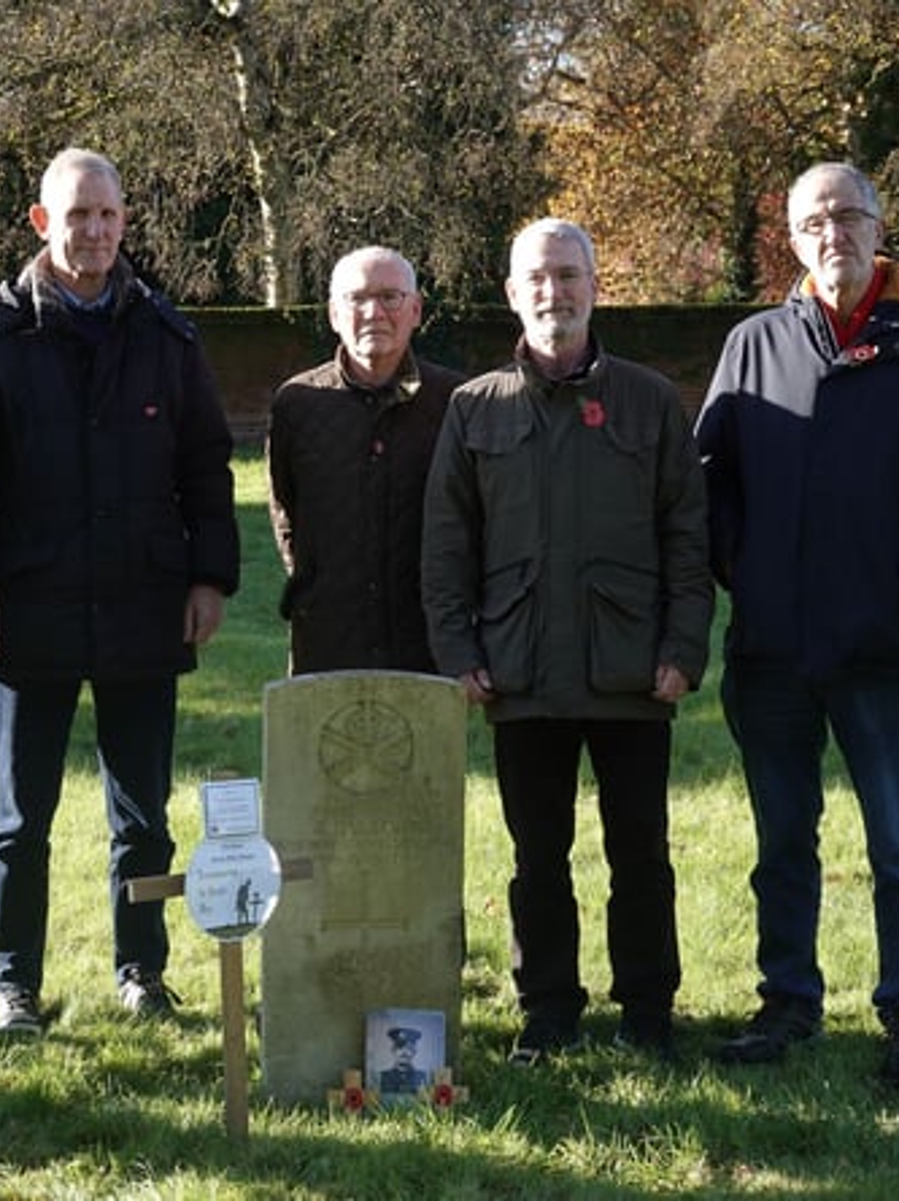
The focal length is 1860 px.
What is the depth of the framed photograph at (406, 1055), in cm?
464.8
